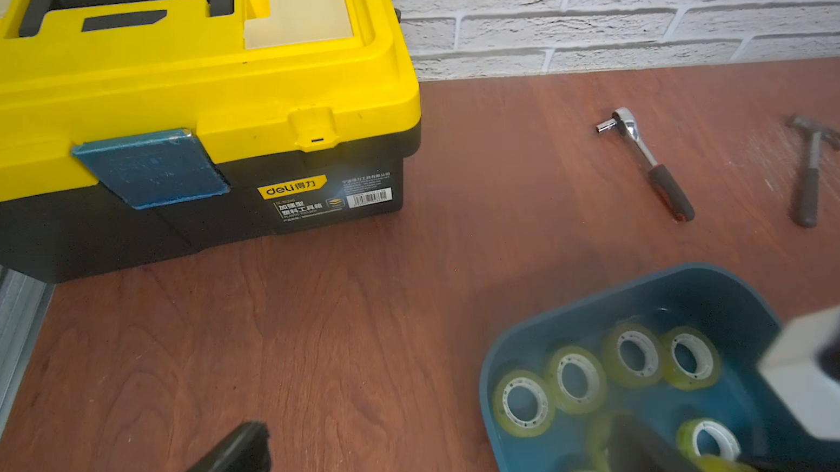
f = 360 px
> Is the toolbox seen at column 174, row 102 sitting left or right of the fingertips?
Left
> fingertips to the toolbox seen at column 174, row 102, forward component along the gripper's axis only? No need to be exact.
About 6 in
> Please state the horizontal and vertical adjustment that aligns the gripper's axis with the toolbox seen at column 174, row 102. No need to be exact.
6 in to the left / 2 in up
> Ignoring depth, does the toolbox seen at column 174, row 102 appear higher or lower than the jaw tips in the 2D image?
Higher
